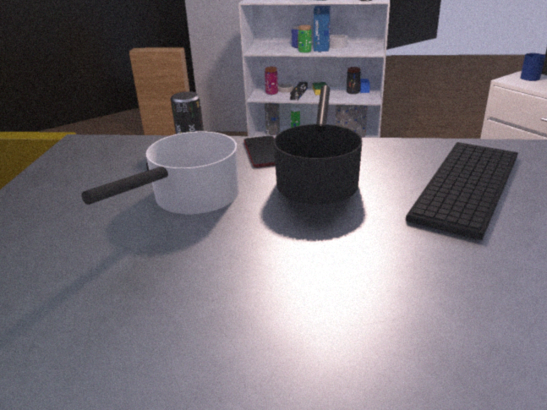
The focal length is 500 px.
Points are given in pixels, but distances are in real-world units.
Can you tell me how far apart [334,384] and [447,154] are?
2.273 feet

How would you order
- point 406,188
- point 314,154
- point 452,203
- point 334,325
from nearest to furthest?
point 334,325 < point 452,203 < point 406,188 < point 314,154

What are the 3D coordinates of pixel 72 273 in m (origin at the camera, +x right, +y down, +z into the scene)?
(-0.314, 0.107, 0.789)

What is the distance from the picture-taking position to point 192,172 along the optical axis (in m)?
0.89

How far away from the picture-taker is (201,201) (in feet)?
3.01

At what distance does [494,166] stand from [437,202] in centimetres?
20.4

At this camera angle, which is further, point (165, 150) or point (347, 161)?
point (165, 150)

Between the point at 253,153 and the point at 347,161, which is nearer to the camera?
the point at 347,161

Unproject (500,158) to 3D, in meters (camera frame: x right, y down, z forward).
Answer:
(0.477, -0.098, 1.049)

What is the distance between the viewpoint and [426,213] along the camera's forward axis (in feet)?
2.85

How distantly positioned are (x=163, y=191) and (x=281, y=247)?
0.829 feet

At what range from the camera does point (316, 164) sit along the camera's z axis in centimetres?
89.8

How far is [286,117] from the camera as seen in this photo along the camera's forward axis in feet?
9.60

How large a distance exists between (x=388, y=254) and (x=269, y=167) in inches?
15.04

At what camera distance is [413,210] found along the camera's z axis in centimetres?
88.2

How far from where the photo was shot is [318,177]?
2.991 ft

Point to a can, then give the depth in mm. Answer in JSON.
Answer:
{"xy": [187, 112], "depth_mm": 1132}

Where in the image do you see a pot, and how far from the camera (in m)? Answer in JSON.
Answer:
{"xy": [318, 172], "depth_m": 0.907}

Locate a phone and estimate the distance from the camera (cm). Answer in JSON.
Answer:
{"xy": [260, 150], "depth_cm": 114.4}

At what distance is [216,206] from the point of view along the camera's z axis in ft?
3.08
